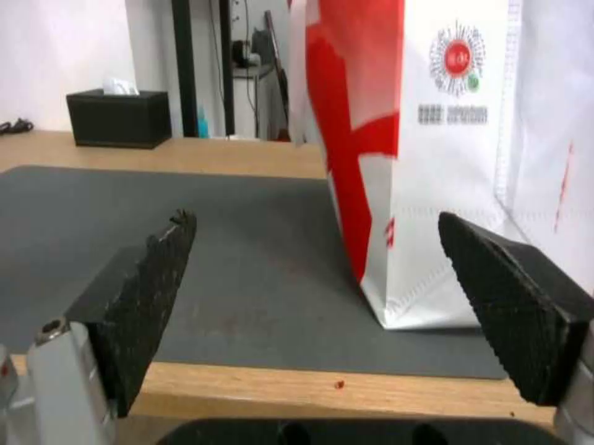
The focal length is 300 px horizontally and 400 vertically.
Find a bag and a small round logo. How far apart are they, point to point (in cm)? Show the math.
Bag: at (452, 105), depth: about 25.8 cm
Small round logo: at (456, 56), depth: about 25.1 cm
Gap in the image plane: about 2.9 cm
Depth gap = 25.8 - 25.1 = 0.7 cm
Distance = sqrt(gap in the image plane^2 + depth gap^2) = sqrt(2.9^2 + 0.7^2) = 3.0 cm
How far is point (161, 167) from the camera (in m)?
0.66
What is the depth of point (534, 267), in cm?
8.6
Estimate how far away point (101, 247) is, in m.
0.41
